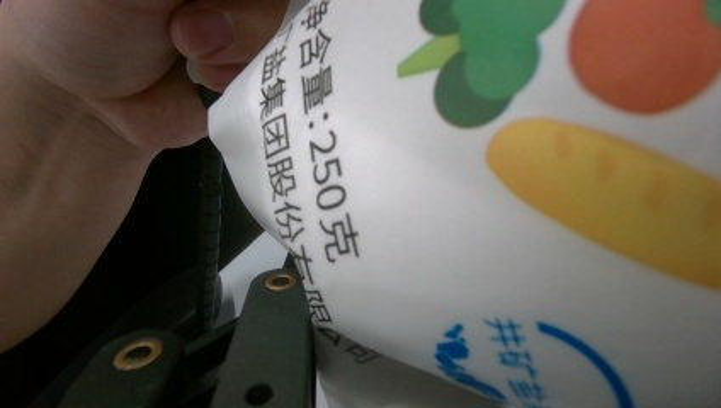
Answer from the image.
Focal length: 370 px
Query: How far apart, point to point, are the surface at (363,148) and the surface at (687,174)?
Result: ~42mm
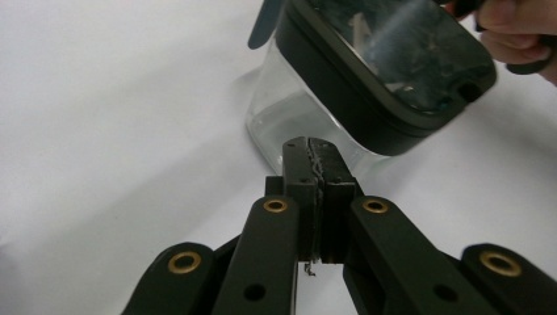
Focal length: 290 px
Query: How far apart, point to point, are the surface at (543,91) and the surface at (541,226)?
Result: ~182mm
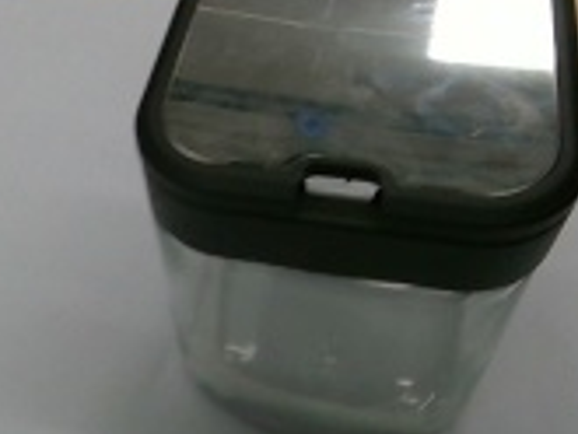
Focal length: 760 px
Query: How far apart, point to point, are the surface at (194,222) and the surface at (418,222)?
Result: ~37mm
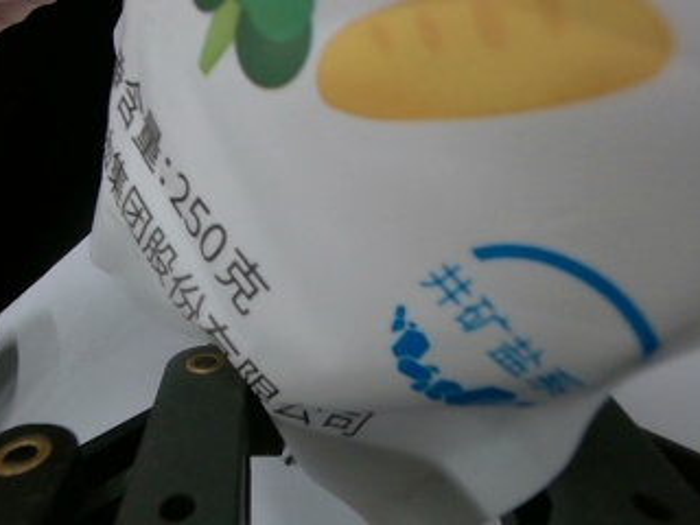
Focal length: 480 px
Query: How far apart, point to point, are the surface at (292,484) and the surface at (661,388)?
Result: ~104mm
